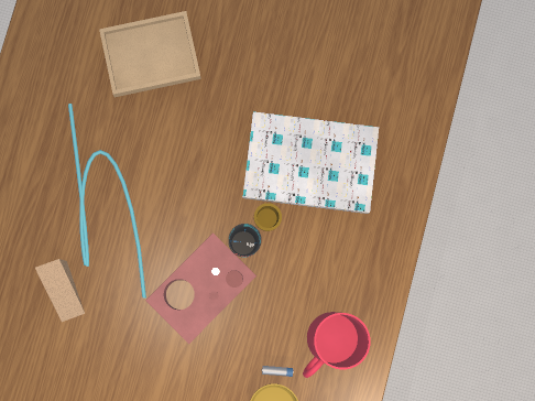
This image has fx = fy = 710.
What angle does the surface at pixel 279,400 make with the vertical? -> 90 degrees.
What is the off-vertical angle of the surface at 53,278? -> 58 degrees.
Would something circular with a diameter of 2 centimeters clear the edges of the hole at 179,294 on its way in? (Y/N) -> Y.
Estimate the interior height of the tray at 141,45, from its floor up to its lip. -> 1 centimeter.
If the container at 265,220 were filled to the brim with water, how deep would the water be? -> 2 centimeters.
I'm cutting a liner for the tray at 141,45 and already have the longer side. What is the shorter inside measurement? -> 10 centimeters.
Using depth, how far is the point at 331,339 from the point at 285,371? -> 9 centimeters.
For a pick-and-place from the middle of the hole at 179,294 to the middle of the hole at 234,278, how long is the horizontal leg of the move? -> 9 centimeters.
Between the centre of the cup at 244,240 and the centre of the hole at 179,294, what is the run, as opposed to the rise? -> 14 centimeters.
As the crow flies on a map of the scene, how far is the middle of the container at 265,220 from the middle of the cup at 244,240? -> 6 centimeters.
